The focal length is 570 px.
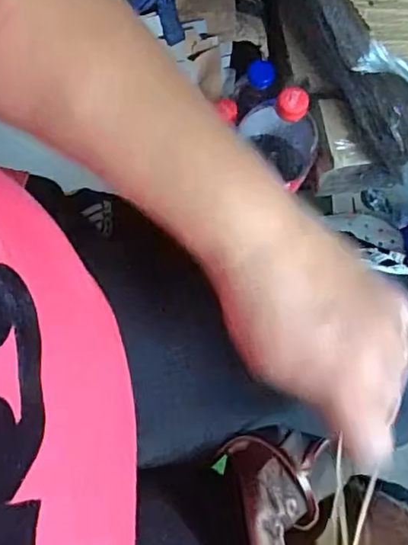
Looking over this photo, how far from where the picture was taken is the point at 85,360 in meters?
0.25

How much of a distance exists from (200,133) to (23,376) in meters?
0.13

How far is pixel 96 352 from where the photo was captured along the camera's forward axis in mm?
269

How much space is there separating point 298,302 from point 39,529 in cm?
13.4

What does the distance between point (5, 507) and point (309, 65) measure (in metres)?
0.56

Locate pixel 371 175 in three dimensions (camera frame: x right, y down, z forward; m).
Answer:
(0.195, -0.115, 0.648)

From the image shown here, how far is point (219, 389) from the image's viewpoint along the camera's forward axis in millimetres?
356

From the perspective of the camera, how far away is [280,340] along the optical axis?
0.27m

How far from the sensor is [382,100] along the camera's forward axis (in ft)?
1.97

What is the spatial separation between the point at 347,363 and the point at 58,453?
0.13m

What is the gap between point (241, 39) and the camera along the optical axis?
0.63m

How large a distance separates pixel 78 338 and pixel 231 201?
91mm

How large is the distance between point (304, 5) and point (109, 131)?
1.365 ft

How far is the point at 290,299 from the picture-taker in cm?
26.5

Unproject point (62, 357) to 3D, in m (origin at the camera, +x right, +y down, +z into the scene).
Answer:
(-0.055, 0.031, 0.231)

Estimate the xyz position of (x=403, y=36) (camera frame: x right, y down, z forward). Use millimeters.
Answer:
(146, -173, 390)

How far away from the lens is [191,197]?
0.26m

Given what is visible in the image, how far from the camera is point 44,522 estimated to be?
20.8 centimetres
